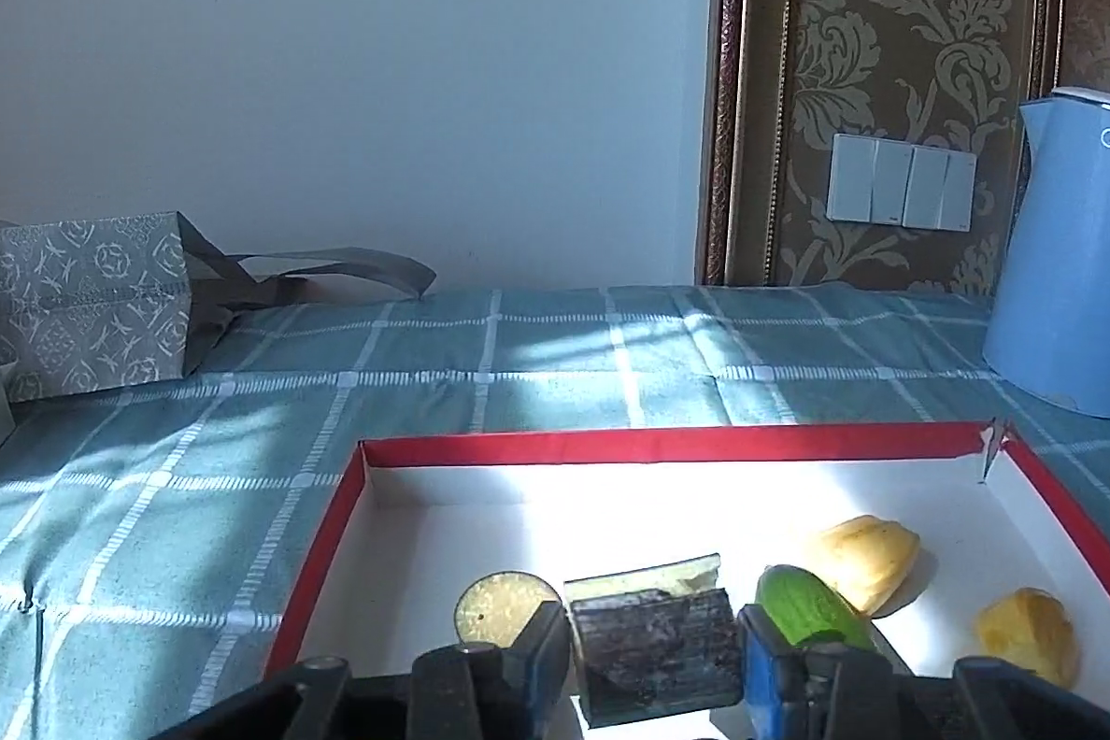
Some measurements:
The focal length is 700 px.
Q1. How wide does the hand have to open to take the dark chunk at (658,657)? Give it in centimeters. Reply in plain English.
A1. Measured across, the dark chunk at (658,657) comes to 3.2 cm.

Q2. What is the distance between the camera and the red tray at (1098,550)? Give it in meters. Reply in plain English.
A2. In camera coordinates, the red tray at (1098,550) has a depth of 0.253 m.

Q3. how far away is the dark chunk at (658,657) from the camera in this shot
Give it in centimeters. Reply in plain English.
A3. Looking through the camera, the dark chunk at (658,657) is about 13.2 cm away.

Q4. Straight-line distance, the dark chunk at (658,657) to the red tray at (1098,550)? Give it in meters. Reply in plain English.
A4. The straight-line distance between the dark chunk at (658,657) and the red tray at (1098,550) is 0.225 m.

